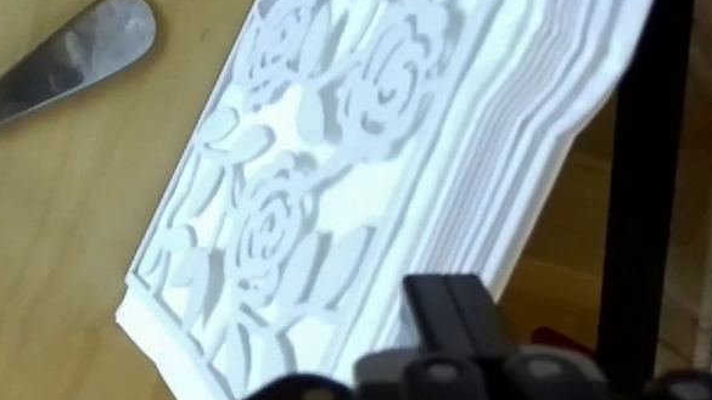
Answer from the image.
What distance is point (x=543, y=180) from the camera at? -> 200 mm
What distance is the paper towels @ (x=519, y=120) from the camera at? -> 198 mm
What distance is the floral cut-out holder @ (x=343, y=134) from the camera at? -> 238 mm
